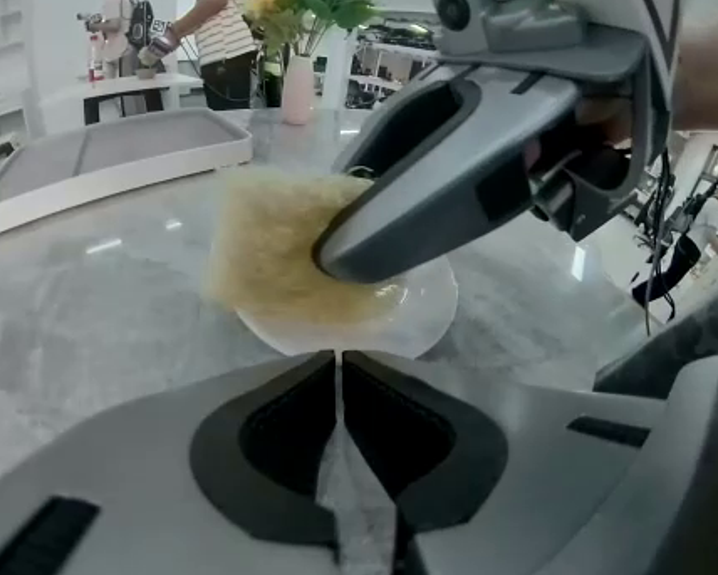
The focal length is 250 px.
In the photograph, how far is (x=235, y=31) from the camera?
0.67 m

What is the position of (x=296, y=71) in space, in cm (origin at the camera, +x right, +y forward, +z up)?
(-10.6, 33.1, 37.5)

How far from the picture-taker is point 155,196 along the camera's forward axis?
179 millimetres

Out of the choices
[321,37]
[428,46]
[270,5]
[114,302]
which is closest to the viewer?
[114,302]

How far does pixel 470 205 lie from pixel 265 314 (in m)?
0.10

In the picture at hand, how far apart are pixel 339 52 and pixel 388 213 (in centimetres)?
336.4

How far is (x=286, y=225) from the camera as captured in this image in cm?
9.9

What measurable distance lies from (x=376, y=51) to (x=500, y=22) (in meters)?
3.25

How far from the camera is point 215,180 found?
216 mm

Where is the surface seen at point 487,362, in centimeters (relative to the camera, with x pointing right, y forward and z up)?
(7.7, 14.9, -4.8)

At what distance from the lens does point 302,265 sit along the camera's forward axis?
0.11 m

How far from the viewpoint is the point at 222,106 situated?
3.026 feet

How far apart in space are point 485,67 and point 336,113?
547 mm

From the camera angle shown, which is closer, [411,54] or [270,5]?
[270,5]

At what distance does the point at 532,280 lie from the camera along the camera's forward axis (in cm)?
21.4

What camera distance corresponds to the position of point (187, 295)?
0.13 meters

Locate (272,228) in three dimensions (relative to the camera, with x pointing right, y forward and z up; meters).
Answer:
(-0.036, 0.099, 0.024)

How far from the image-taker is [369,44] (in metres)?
2.01

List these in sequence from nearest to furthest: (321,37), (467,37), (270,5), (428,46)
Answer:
(467,37) < (270,5) < (321,37) < (428,46)

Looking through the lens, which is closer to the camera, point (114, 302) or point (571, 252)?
point (114, 302)

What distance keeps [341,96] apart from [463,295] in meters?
3.33

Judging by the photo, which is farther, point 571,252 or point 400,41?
point 400,41

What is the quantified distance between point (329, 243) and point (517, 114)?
8.7cm
